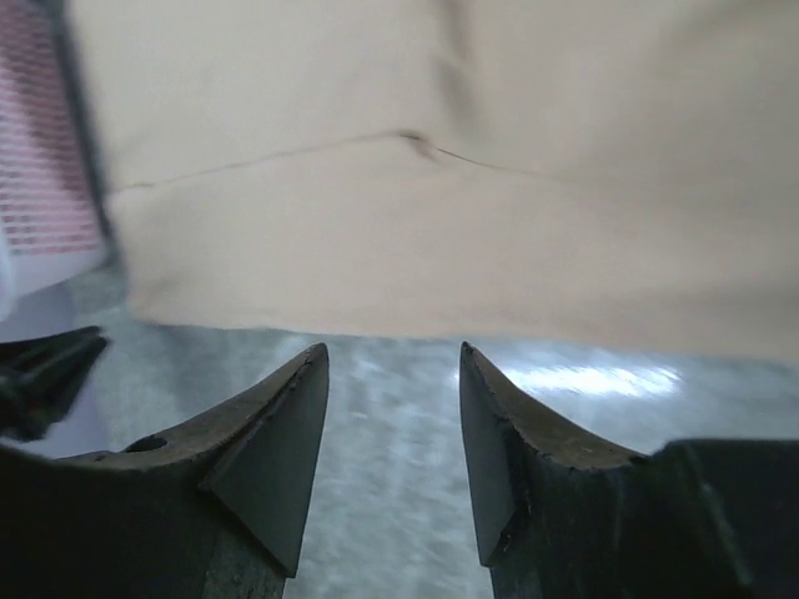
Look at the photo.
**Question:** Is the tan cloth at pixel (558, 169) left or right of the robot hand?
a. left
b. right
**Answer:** b

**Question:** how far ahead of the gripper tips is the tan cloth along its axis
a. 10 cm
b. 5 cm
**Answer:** a

